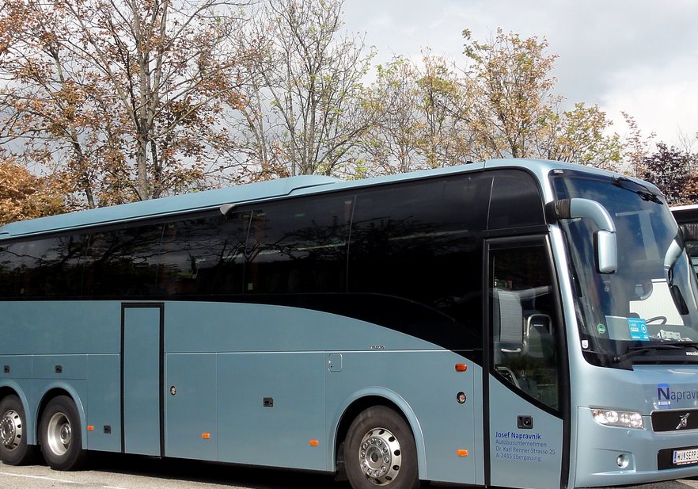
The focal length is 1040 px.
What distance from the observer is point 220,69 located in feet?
82.8

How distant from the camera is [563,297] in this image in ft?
31.3

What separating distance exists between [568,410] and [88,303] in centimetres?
823

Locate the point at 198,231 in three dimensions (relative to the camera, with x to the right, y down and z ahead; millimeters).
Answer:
(-1982, -177, 13617)

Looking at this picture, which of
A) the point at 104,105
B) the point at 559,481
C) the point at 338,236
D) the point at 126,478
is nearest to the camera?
the point at 559,481

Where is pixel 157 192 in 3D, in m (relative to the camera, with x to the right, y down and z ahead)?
(-4.72, -1.27, 25.55)

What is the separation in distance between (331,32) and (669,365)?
69.1 feet

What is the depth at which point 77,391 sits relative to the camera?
50.3 feet

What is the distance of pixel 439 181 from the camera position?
10.9 m

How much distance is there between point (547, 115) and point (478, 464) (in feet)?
71.9

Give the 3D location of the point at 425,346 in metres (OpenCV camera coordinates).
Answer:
(0.78, 1.05, 10.66)

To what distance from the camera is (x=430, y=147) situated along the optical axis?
32.9 meters

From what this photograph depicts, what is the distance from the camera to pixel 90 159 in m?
25.8

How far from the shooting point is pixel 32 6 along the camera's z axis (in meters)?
25.1

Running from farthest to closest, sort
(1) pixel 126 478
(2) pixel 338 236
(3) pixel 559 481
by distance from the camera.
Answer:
(1) pixel 126 478, (2) pixel 338 236, (3) pixel 559 481

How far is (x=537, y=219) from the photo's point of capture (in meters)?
9.90

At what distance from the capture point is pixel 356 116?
102ft

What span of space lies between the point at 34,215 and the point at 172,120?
15.6 ft

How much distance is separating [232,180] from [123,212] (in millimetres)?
12579

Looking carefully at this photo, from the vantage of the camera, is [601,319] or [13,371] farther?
[13,371]

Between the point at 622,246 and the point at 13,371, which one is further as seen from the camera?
the point at 13,371

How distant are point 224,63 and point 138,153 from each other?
3.04 meters

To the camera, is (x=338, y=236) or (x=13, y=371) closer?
(x=338, y=236)
